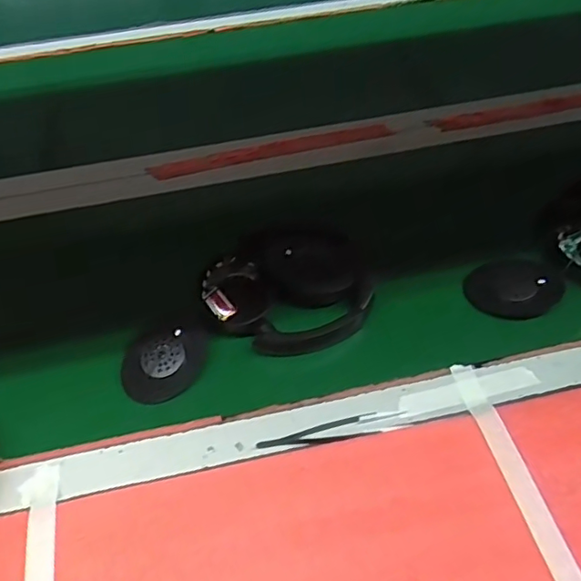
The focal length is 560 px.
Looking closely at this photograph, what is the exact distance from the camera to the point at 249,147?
27.63 inches

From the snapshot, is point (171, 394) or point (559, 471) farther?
point (171, 394)

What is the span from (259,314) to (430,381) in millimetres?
162

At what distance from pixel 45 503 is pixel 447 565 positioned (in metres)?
0.298

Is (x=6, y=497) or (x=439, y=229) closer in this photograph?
(x=6, y=497)

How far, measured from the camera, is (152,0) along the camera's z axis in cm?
237.5

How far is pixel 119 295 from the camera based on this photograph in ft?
2.649

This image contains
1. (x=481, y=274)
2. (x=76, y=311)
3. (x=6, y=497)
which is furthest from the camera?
(x=76, y=311)

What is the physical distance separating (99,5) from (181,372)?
2.322m

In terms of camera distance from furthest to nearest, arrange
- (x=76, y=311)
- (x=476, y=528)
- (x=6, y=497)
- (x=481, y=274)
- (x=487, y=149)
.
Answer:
(x=76, y=311), (x=487, y=149), (x=481, y=274), (x=6, y=497), (x=476, y=528)

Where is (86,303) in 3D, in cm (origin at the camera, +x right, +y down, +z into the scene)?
(-29.5, 1.9, 80.8)

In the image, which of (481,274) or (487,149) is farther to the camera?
(487,149)

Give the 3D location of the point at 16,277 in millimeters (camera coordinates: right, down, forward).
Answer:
(-385, -19, 789)

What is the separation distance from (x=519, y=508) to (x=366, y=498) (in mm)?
108

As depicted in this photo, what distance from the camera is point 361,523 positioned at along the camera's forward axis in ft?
1.330

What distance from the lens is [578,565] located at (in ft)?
1.239

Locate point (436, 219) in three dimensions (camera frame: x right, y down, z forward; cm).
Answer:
(19.3, -9.4, 73.8)

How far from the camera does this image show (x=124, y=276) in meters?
0.803

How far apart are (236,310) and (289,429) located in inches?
5.15

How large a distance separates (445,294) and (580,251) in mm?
132

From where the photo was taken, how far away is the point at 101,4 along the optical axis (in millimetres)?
2324

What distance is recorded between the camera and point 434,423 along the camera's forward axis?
449 mm

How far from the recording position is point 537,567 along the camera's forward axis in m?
0.375
